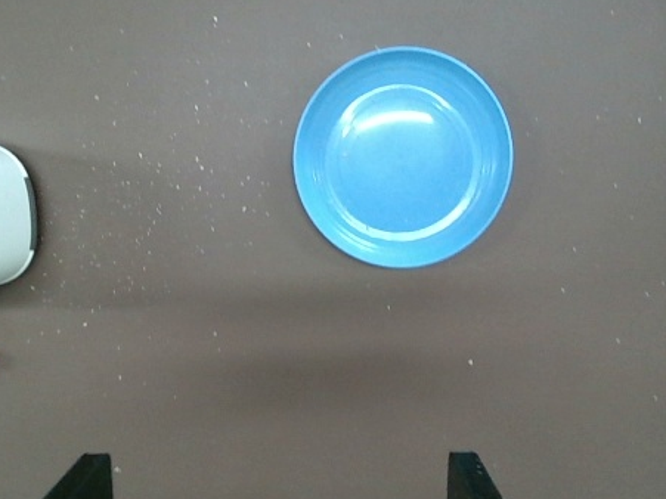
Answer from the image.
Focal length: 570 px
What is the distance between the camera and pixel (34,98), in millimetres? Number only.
532

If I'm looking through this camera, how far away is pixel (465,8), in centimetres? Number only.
52.7

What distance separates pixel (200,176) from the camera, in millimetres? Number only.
546

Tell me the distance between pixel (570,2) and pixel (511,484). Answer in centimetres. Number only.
47.8

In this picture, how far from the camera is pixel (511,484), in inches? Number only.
23.5

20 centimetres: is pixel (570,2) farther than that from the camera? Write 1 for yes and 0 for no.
1

